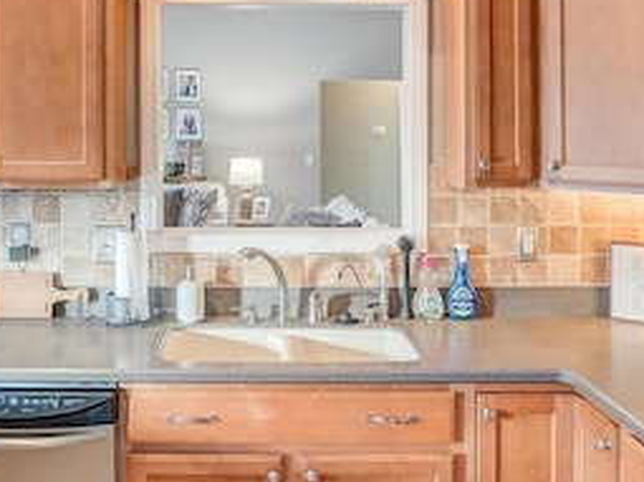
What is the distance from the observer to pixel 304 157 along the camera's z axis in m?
3.61

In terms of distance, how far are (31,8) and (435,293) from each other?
1.50m

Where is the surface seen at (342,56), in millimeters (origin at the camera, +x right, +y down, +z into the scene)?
(57, -584, 3602)

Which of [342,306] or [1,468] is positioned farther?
[342,306]

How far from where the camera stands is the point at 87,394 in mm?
2745

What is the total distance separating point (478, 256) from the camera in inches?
143

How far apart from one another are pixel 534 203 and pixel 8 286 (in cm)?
168

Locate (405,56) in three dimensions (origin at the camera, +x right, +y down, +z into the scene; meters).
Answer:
(0.25, -0.58, 3.61)

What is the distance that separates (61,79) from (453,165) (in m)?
1.21

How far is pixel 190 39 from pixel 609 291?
60.4 inches

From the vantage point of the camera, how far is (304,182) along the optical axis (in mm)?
3603

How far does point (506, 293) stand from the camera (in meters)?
3.63

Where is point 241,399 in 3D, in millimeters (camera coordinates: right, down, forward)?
(-206, 406, 2814)

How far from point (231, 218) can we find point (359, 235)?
0.41 m

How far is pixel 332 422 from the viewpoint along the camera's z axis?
2.84m

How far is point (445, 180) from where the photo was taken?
3607 millimetres

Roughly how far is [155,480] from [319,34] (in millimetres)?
1551

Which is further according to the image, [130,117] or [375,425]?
[130,117]

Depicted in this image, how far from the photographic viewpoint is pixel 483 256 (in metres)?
3.63

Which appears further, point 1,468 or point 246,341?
point 246,341

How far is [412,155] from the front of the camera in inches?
142
